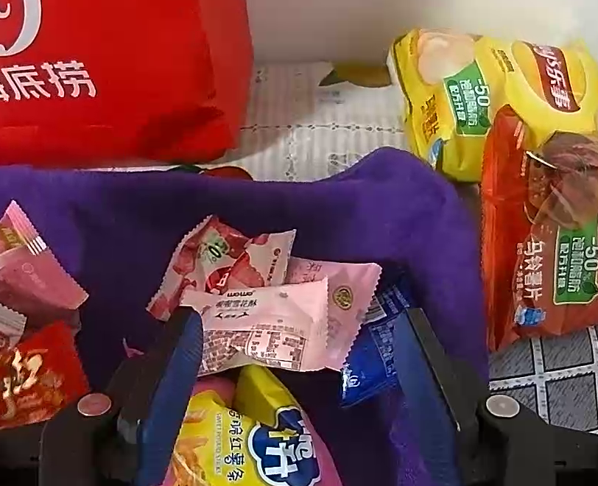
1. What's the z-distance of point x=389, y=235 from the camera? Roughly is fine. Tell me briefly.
Approximately 23cm.
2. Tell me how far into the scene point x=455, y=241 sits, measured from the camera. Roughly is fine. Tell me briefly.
21cm, roughly.
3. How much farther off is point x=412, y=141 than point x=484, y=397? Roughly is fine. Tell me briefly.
By about 18cm.
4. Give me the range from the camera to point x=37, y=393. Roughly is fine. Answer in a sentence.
I'd say 16cm.
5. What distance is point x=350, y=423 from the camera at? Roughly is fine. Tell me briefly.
Roughly 21cm.
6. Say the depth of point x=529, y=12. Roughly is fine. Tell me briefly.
Around 29cm.
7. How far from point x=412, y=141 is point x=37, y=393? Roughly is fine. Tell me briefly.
24cm
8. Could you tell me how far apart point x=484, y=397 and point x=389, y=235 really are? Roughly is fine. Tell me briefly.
Roughly 15cm in a straight line.
